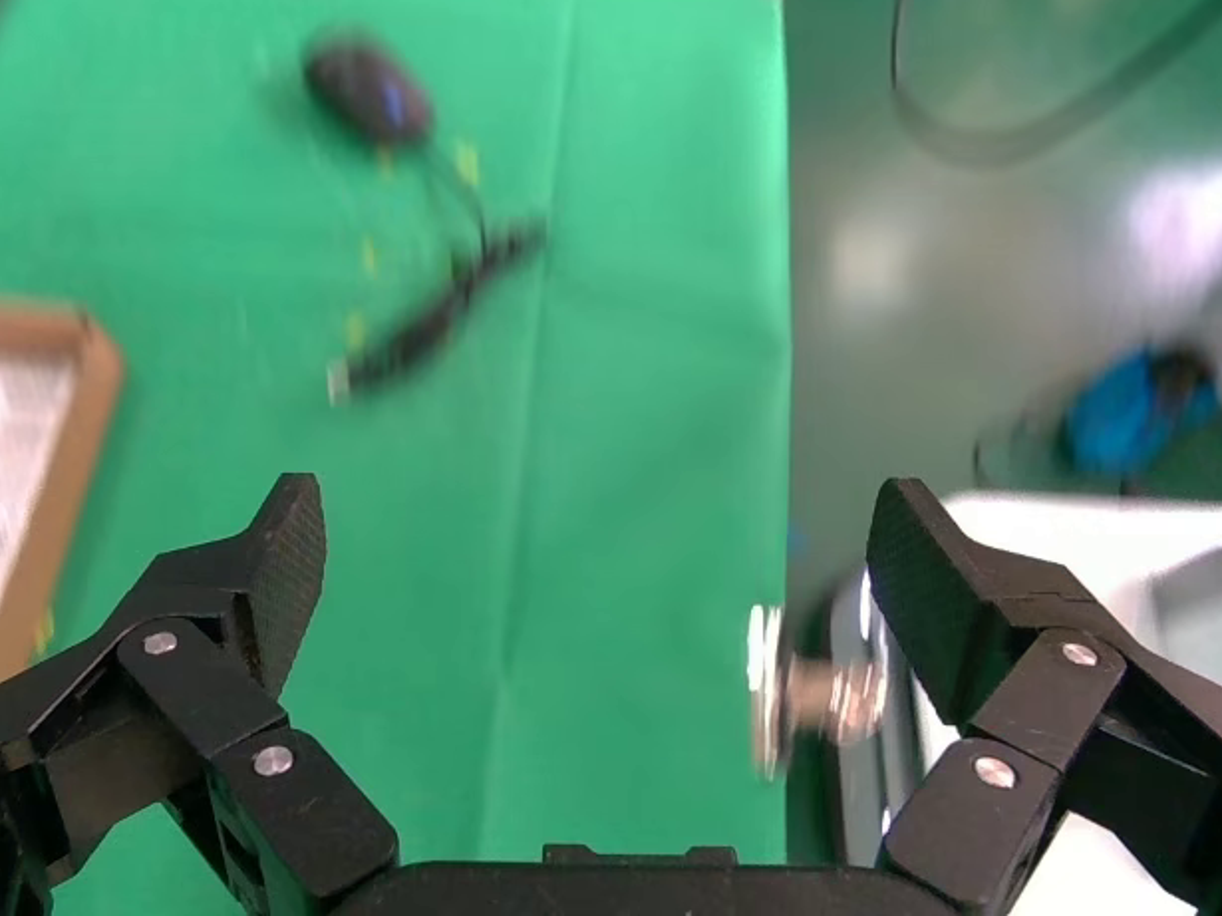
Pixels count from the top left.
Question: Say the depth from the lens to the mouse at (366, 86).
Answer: about 58.1 centimetres

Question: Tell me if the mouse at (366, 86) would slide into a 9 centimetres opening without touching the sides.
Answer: yes

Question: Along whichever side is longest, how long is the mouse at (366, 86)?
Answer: about 9.3 centimetres

